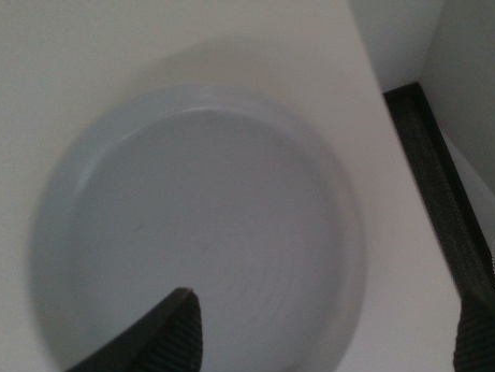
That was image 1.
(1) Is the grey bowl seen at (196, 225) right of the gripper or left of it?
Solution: I'd say left.
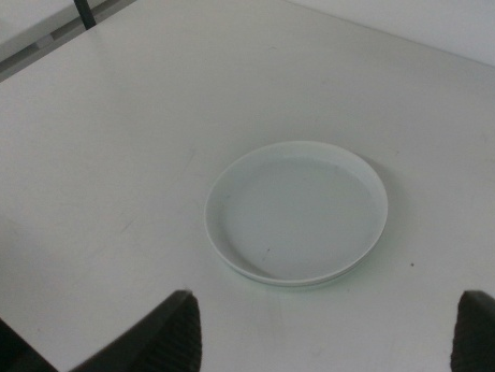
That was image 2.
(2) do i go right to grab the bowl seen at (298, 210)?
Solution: No.
